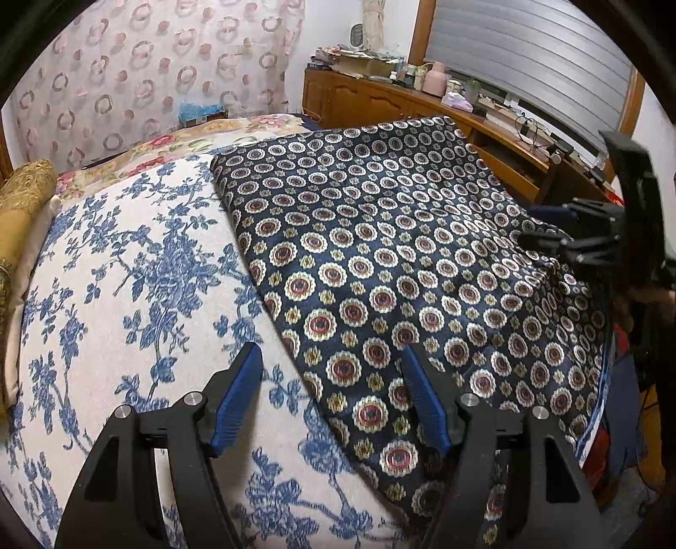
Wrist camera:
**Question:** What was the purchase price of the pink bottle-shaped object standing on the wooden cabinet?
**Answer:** The price of that object cannot be determined from the photo.

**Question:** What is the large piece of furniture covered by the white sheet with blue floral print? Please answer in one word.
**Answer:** Bed

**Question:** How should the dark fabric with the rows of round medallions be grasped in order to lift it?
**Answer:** Pinch an edge or corner gently.

**Question:** Compared with the surface at (331, 408), is the dark flowery cloth near (380, 262) farther from the camera? True or false?
**Answer:** True

